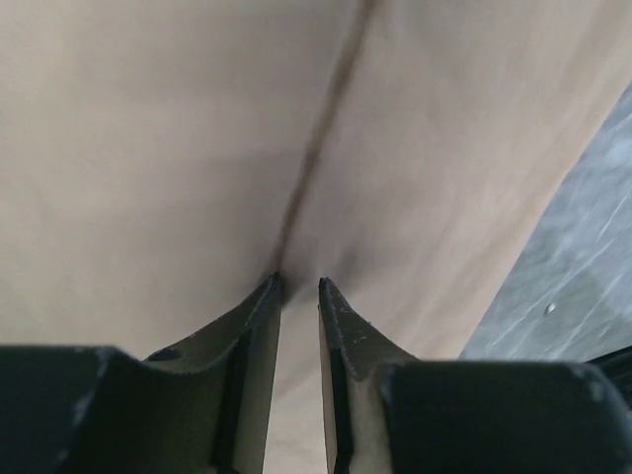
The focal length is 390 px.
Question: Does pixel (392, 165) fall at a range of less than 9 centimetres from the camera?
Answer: no

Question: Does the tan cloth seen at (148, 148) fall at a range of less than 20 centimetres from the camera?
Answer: yes

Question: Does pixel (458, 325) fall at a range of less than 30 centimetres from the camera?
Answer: yes

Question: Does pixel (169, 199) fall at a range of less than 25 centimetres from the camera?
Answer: yes

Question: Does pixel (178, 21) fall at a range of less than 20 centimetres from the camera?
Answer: yes

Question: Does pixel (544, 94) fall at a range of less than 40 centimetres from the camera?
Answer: yes

